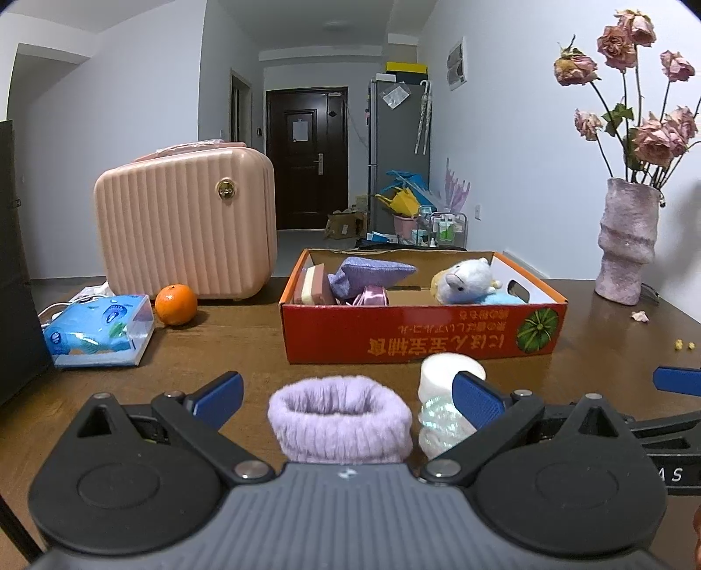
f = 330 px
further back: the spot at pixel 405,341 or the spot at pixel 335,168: spot at pixel 335,168
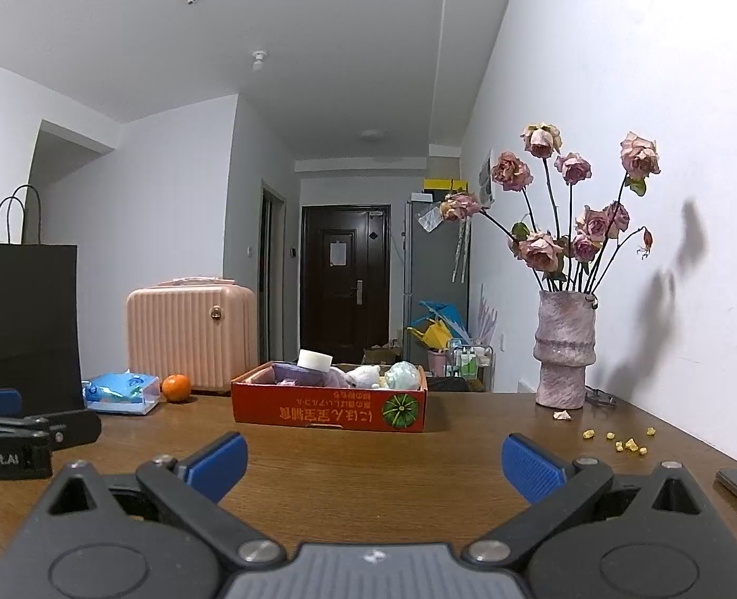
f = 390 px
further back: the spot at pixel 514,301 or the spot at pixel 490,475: spot at pixel 514,301
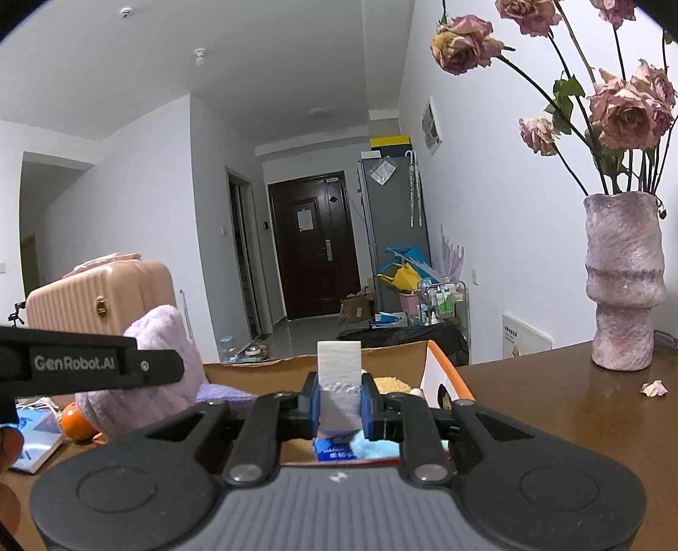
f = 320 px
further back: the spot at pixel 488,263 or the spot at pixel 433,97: spot at pixel 433,97
